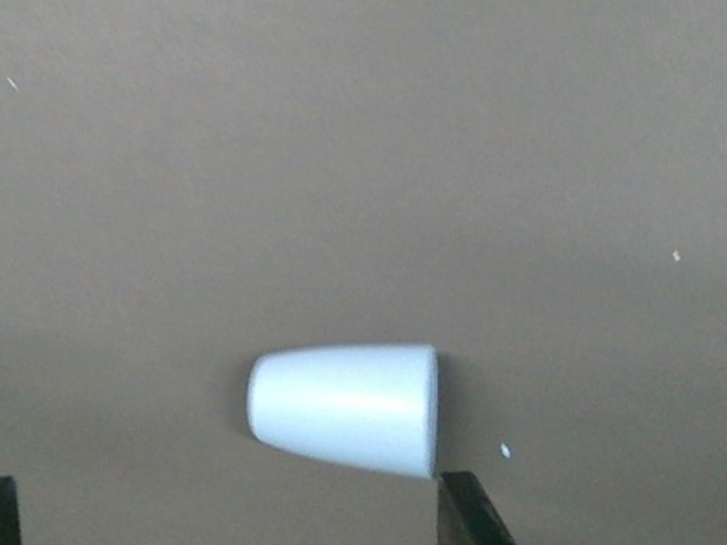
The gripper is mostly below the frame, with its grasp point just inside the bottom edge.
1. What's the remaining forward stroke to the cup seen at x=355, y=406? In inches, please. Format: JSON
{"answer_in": 9.6}
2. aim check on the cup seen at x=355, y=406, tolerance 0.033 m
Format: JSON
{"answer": false}
